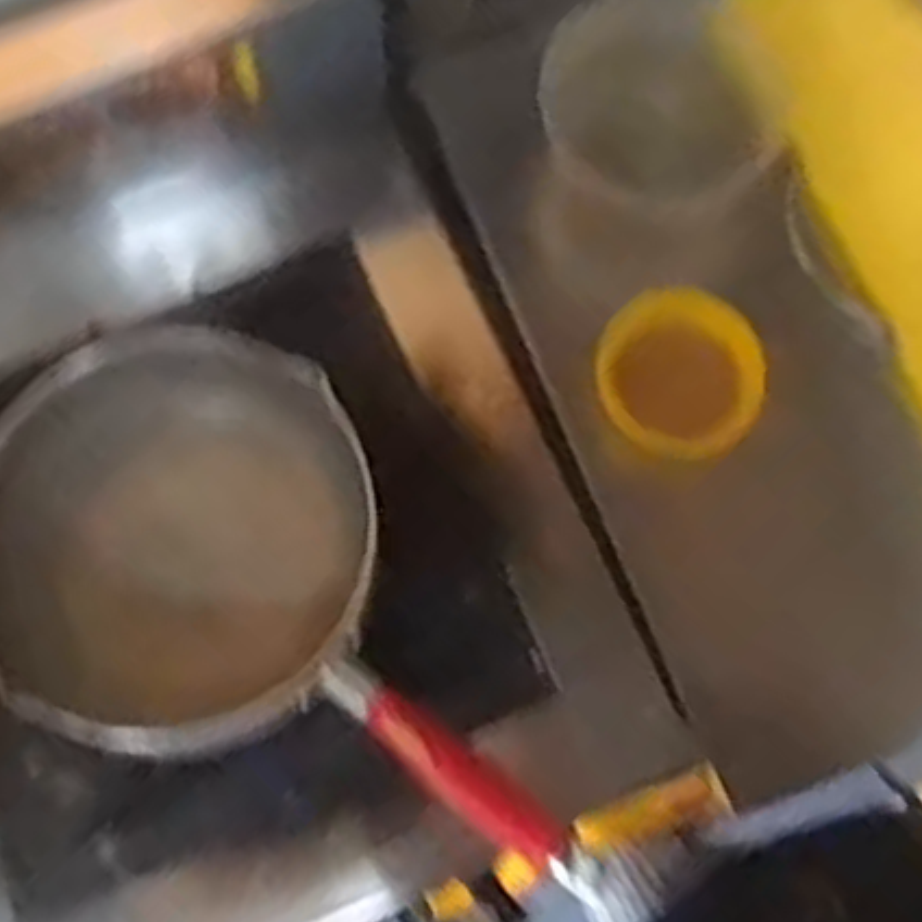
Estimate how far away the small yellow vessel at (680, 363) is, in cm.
76.4
